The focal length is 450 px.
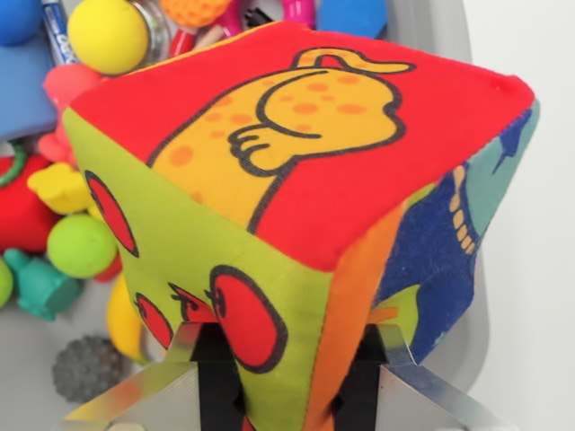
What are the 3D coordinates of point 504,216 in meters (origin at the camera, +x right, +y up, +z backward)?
(0.193, 0.000, -0.421)

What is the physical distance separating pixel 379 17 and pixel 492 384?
0.38 metres

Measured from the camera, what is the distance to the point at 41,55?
1.327 feet

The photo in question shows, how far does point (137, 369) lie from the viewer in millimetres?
520

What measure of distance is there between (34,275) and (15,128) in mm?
139

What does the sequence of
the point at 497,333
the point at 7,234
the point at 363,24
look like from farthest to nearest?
1. the point at 497,333
2. the point at 7,234
3. the point at 363,24

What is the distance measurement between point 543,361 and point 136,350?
0.43m

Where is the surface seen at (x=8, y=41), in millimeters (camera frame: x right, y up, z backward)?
(-235, 145, -376)

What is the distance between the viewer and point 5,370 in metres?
0.46

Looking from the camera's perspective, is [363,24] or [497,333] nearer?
[363,24]

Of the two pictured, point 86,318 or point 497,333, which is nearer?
point 497,333

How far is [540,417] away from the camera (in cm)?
48.9

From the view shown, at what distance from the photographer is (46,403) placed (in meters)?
0.48

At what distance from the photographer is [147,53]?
1.354 ft

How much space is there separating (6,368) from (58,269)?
127 mm

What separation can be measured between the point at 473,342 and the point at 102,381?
365mm

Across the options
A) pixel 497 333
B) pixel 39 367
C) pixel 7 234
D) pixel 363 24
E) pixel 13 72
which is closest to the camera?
pixel 363 24

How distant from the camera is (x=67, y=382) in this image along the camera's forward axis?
1.540 feet

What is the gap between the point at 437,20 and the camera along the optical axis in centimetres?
31.5

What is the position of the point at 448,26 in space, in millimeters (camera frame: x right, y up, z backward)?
(105, 131, -314)

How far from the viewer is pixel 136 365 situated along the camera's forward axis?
1.700 feet

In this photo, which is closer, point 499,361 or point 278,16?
point 278,16
